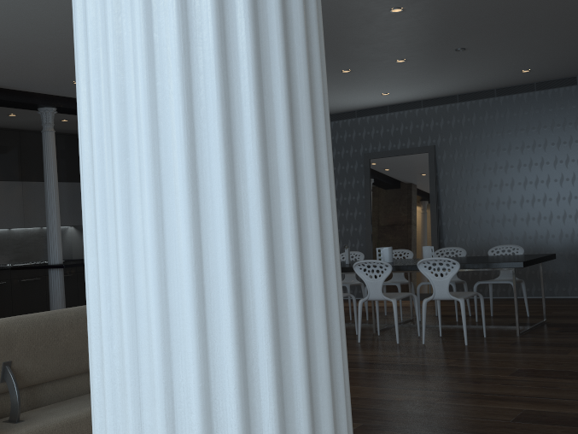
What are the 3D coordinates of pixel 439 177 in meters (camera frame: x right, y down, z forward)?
(2.24, -0.59, 11.22)

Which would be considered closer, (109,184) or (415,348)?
(109,184)

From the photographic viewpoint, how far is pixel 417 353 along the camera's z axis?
6794mm

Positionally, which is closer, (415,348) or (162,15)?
(162,15)

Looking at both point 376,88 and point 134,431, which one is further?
point 376,88

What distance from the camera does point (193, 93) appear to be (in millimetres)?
448

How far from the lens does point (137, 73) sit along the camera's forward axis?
45cm

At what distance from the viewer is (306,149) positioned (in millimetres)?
478

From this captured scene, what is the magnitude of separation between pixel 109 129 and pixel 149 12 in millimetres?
75

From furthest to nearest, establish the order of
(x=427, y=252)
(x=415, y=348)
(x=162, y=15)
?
(x=427, y=252)
(x=415, y=348)
(x=162, y=15)

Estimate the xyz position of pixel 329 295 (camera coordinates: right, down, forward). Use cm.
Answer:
(3, 5, 49)

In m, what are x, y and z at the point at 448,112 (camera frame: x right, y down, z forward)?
(2.36, -1.55, 11.11)

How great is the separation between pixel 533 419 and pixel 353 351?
290cm

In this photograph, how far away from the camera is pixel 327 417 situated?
475mm

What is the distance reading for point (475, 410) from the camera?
15.3 ft

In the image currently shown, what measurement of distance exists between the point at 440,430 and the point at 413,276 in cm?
709

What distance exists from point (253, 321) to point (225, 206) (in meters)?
0.07

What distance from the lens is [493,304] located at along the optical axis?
395 inches

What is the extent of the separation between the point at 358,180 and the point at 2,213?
545 centimetres

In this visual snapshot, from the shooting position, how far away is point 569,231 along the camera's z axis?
10182 mm

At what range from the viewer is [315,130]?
49 centimetres

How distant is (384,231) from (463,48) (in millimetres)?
4163

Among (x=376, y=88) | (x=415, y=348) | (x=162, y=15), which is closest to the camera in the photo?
(x=162, y=15)
